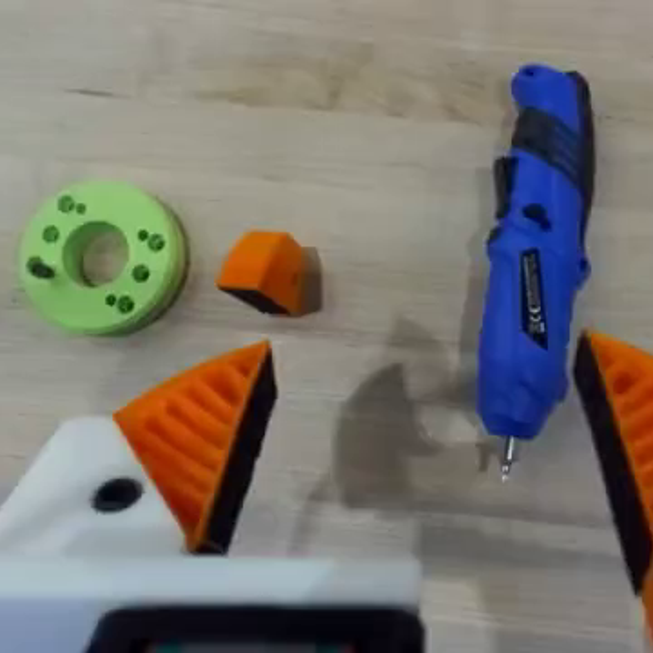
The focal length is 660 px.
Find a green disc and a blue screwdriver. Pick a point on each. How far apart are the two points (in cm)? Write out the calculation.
Green disc: at (98, 207), depth ≈ 37.7 cm
Blue screwdriver: at (545, 171), depth ≈ 35.5 cm
Offset in the image plane ≈ 25.0 cm
Depth offset = 37.7 − 35.5 = 2.2 cm
Total distance = √(offset in the image plane² + depth offset²) = √(25.0² + 2.2²) = 25.1 cm
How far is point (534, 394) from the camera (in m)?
0.333
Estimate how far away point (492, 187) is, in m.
0.394
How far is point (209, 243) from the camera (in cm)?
39.3
